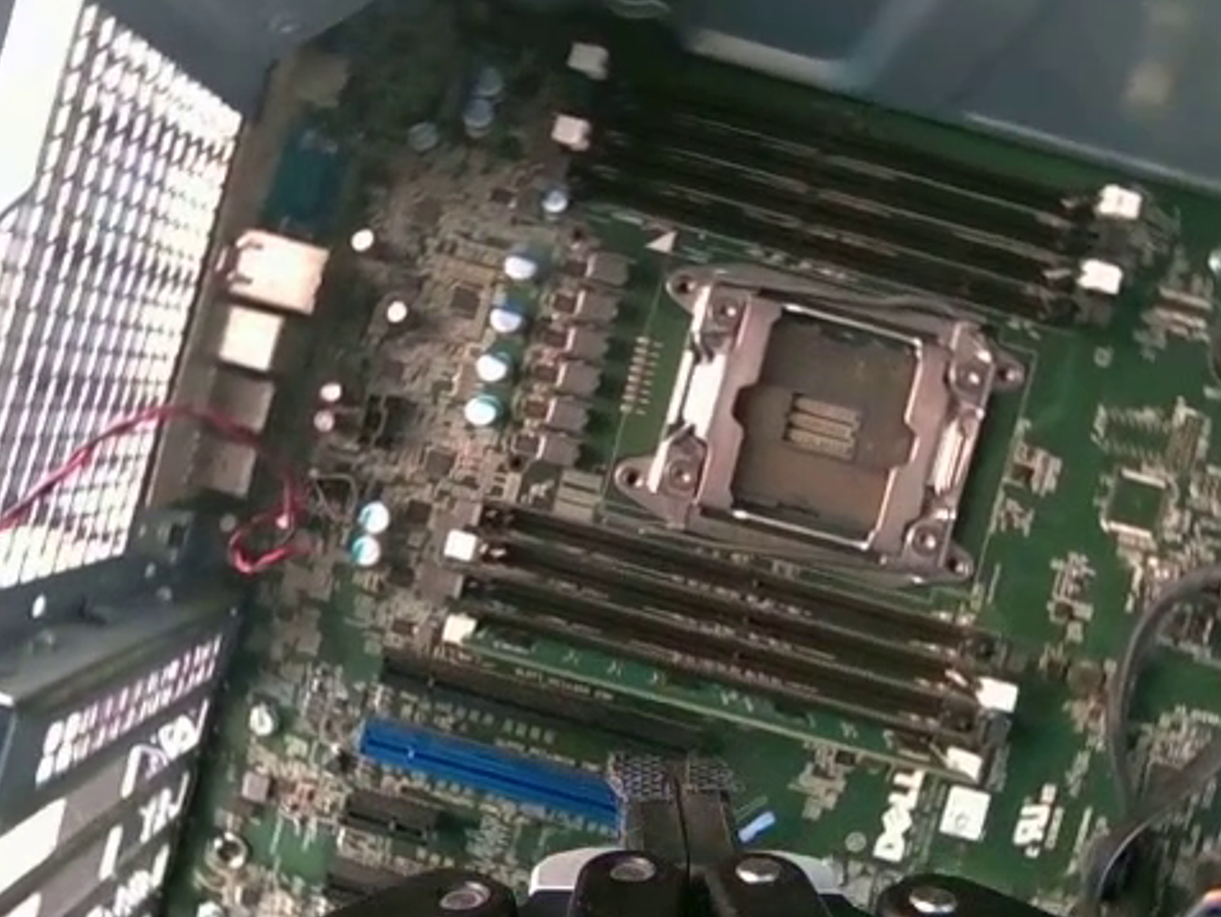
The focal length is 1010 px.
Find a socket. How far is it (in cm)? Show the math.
Pixel: (818, 425)
Endpoints: (673, 394), (974, 452)
Apparent size = √((974 − 673)² + (452 − 394)²) = 307 px
Real size ≈ 8.5 cm
Distance from the camera = focal length × real size / apparent size = 1010 × 8.5 / 307 = 28.0 cm
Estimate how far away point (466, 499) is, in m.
0.28
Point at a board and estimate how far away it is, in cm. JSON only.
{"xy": [1086, 527], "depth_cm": 28.4}
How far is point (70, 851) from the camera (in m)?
0.21
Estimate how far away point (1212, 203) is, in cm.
28.6
